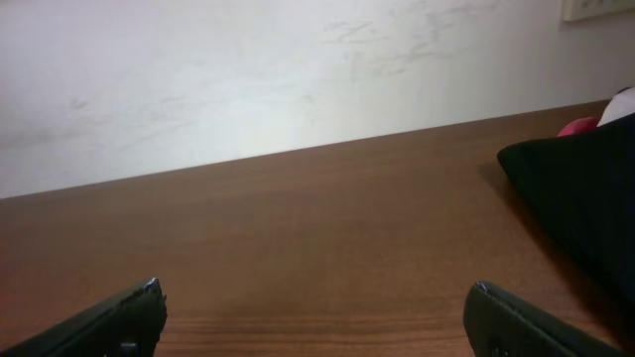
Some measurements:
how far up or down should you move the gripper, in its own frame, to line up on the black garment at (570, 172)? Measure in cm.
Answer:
Down 7 cm
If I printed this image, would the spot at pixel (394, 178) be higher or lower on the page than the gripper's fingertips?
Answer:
Higher
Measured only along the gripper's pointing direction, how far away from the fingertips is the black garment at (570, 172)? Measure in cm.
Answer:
25 cm
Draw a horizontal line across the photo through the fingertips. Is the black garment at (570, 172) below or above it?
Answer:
Above
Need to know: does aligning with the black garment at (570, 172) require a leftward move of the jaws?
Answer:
No
